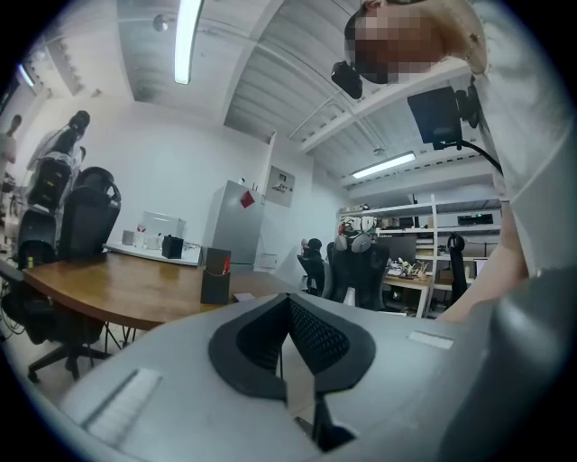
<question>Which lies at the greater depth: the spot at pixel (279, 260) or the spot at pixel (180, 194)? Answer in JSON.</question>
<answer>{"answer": "spot at pixel (279, 260)"}</answer>
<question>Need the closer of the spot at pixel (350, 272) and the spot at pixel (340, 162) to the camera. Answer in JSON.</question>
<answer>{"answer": "spot at pixel (350, 272)"}</answer>
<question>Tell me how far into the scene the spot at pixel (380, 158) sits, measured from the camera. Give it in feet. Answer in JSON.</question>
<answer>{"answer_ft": 7.9}</answer>
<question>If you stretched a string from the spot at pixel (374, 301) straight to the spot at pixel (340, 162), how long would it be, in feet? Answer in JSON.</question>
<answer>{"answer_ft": 9.6}</answer>
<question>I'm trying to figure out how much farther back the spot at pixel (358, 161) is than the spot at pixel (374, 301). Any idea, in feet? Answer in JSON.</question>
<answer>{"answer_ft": 5.7}</answer>
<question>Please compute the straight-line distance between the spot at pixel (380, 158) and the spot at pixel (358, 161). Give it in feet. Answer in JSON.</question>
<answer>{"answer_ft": 1.6}</answer>
